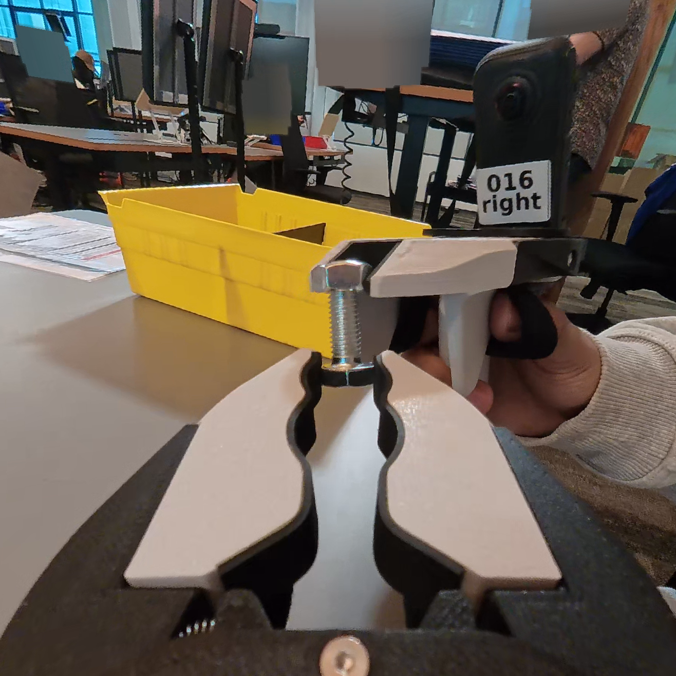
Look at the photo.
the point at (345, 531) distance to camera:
21.2 centimetres
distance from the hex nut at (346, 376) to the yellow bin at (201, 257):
31.3 centimetres
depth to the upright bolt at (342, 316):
12.1 centimetres
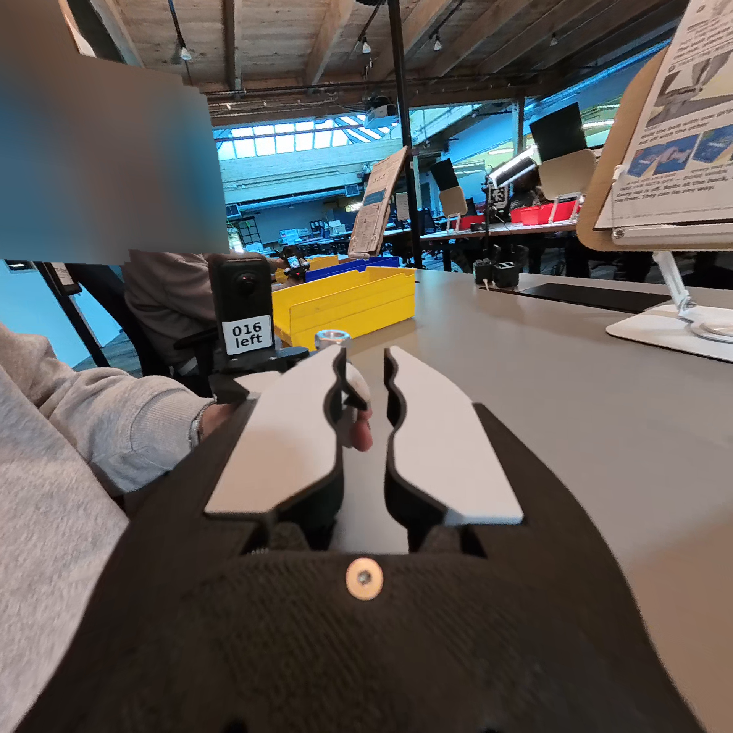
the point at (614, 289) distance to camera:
62.8 centimetres
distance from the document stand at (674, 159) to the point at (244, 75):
639.6 centimetres
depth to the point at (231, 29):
348.9 centimetres
